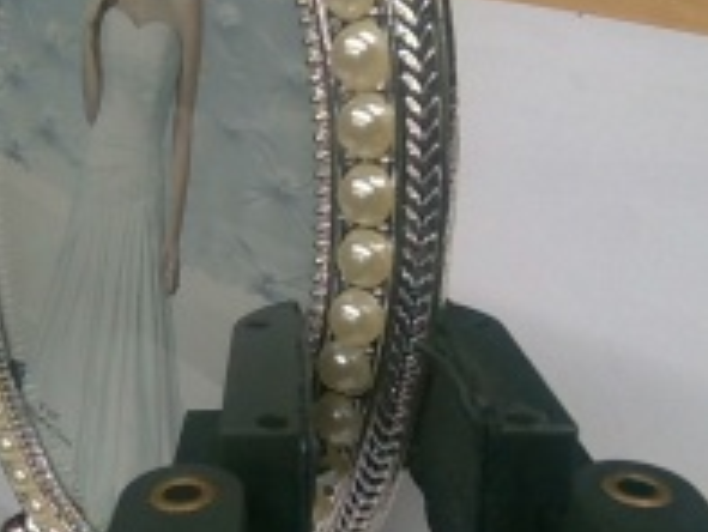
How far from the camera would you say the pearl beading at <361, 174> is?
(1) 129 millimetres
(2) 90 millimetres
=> (2)
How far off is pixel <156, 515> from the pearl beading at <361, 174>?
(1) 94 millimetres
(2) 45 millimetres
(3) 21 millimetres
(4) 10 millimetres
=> (2)
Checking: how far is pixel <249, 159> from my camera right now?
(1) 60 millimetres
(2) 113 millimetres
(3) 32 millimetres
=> (2)
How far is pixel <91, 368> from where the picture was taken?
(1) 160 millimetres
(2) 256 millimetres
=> (1)
